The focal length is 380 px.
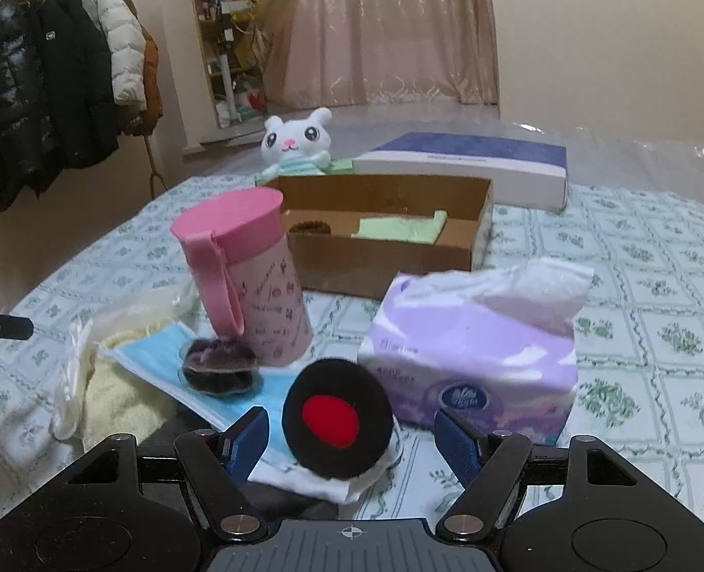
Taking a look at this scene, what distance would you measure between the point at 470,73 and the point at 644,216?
1.638 metres

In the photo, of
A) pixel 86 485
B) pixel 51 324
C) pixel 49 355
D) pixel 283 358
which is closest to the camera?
pixel 86 485

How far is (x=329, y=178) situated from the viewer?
1.856 feet

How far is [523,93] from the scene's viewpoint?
1.150 m

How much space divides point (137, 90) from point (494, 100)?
65.66 inches

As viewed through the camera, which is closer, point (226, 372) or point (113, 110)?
point (226, 372)

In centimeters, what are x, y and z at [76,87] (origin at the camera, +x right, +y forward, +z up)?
(-82.7, 81.3, 63.2)

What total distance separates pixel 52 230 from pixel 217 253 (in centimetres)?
138.2

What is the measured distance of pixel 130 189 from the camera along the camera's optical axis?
1.488 m

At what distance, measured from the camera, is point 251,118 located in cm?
199.9

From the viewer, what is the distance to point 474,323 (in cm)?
22.3

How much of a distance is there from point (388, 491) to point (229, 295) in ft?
0.564

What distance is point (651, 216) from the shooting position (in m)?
0.477

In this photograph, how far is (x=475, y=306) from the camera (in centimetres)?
23.1

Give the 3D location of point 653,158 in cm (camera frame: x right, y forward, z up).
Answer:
(85.7, 79.1, 39.2)

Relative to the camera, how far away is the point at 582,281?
19.5 cm

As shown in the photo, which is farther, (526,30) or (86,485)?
(526,30)

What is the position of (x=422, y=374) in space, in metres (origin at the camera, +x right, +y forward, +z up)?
(0.042, 0.217, -0.052)

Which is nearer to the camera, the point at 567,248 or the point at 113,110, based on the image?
the point at 567,248

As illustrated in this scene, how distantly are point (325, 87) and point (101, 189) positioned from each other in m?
1.416

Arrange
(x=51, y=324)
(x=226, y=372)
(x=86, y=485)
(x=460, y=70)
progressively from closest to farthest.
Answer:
1. (x=86, y=485)
2. (x=226, y=372)
3. (x=51, y=324)
4. (x=460, y=70)

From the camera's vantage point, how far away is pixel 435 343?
22.0cm

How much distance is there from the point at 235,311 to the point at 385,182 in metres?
0.340
